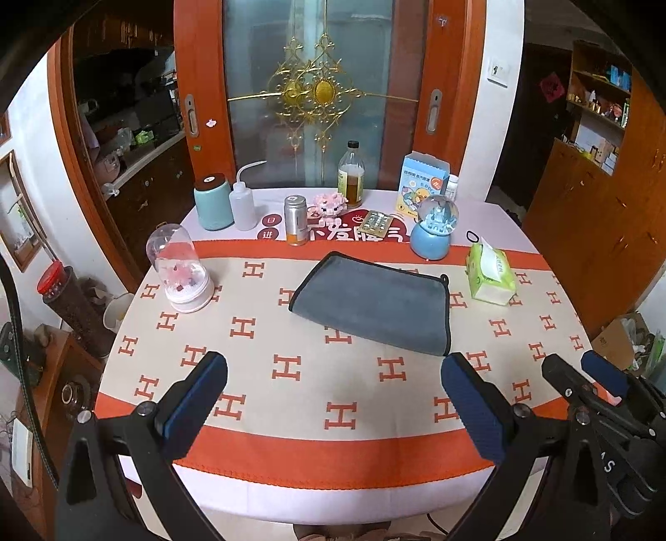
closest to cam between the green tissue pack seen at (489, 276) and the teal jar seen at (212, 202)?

The green tissue pack.

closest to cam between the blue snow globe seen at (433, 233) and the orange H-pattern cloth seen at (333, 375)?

The orange H-pattern cloth.

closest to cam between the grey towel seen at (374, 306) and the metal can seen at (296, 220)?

The grey towel.

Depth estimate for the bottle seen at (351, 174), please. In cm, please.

65.8 centimetres.

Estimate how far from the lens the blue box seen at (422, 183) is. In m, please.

0.632 metres.

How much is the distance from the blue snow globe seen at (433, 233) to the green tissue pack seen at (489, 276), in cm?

16.1 centimetres.

